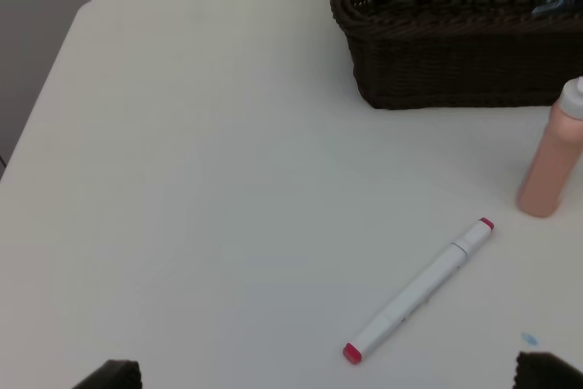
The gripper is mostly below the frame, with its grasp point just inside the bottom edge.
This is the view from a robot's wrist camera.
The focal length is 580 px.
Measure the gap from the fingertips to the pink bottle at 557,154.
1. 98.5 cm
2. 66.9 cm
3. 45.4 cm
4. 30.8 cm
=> 4.
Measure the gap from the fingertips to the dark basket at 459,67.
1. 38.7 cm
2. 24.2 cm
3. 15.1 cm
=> 1.
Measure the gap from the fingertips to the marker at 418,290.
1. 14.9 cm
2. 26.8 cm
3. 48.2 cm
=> 2.
